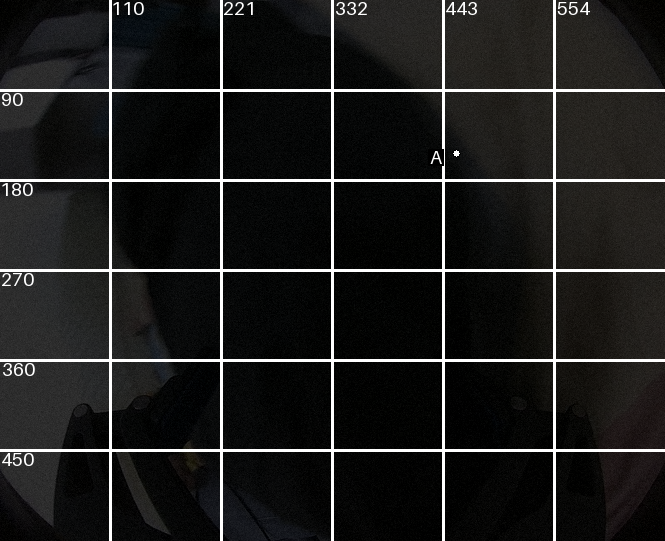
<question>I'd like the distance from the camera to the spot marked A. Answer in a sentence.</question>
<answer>I'd say 0.091m.</answer>
